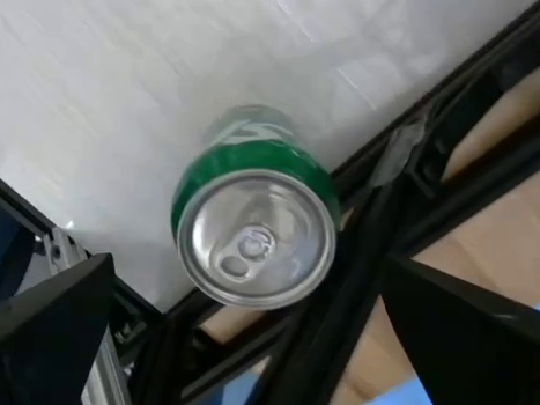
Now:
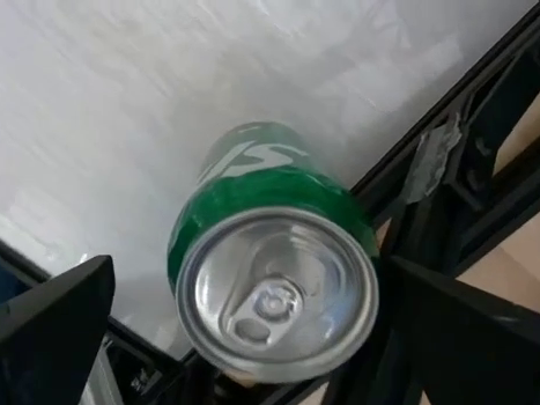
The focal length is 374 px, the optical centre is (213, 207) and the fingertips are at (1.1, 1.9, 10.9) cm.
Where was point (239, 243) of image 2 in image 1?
[230, 197]
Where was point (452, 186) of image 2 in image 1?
[411, 176]
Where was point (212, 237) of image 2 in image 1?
[209, 190]
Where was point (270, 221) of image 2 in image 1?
[255, 181]
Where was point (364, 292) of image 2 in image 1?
[324, 243]
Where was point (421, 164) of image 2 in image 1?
[389, 156]
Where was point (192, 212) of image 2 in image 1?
[195, 170]
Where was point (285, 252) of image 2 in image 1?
[265, 206]
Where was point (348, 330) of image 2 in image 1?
[309, 274]
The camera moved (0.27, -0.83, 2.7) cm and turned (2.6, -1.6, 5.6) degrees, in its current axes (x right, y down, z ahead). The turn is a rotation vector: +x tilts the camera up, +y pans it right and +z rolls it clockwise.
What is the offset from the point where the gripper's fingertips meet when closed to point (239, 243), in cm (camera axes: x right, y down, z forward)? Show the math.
Same point in image 1: (230, 197)
Lens distortion: small
With the camera's turn undone = (230, 197) rotated by (-2.6, 1.6, -5.6) degrees = (240, 212)
Disparity in y = 212 - 243 = -31 px
Pixels from centre = 212 - 207 = 5 px
Depth = (focal length * move down - pixels from centre * move ahead) / disparity = (374 * (-0.83) - 5 * 2.7) / (-31) = (-310.42 - 13.5) / (-31) = -323.92 / (-31) = 10.4 cm
Right of the camera = (x - centre x) * depth / focal length = (239 - 213) * 10.4 / 374 = 0.7 cm
Down from the camera = (y - centre y) * depth / focal length = (243 - 207) * 10.4 / 374 = 1.0 cm
Offset = (right, down, depth) - fingertips = (0.7, 1.0, 10.4) - (1.1, 1.9, 10.9) = (-0.4, -0.9, -0.5) cm
Between the fingers? yes
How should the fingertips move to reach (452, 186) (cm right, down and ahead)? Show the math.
Same point in image 1: (411, 176)
Lens distortion: small
With the camera's turn undone = (411, 176) rotated by (-2.6, 1.6, -5.6) degrees = (421, 173)
Disparity in x = 421 - 452 = -31 px
Pixels from centre = 421 - 213 = 208 px
Depth = (focal length * move right - pixels from centre * move ahead) / disparity = (374 * 0.27 - 208 * 2.7) / (-31) = (100.98 - 561.6) / (-31) = -460.62 / (-31) = 14.9 cm
Right of the camera = (x - centre x) * depth / focal length = (452 - 213) * 14.9 / 374 = 9.5 cm
Down from the camera = (y - centre y) * depth / focal length = (186 - 207) * 14.9 / 374 = -0.8 cm
Offset = (right, down, depth) - fingertips = (9.5, -0.8, 14.9) - (1.1, 1.9, 10.9) = (8.4, -2.7, 4.0) cm
Between the fingers? no
